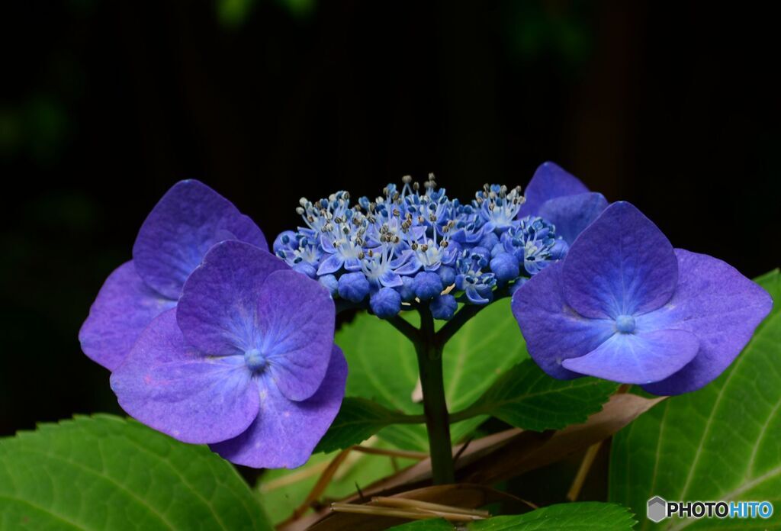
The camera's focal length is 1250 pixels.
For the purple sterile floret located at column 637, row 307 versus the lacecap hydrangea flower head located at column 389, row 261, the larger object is the lacecap hydrangea flower head.
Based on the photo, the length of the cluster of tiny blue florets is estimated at 2.0 inches.
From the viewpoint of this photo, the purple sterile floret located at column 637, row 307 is 8.4 inches away.
